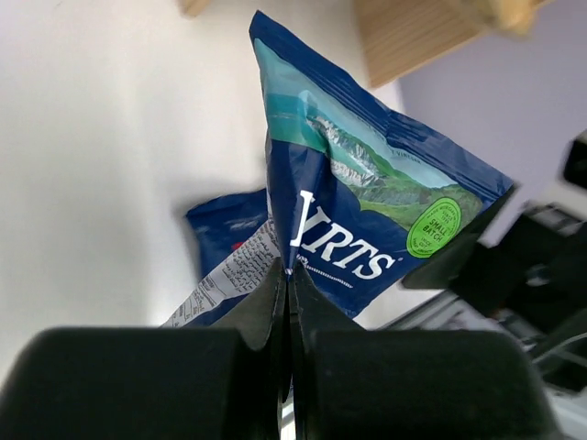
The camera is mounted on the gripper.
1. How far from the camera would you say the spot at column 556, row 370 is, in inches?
Estimated at 8.6 inches.
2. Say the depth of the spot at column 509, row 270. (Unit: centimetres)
Looks like 26.8 centimetres.
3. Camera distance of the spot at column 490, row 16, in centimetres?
It's roughly 42.7 centimetres from the lens.
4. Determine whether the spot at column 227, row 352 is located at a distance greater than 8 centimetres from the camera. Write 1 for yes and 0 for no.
0
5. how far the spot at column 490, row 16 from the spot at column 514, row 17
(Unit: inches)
~2.4 inches
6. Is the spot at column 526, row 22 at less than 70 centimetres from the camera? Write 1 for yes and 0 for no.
1
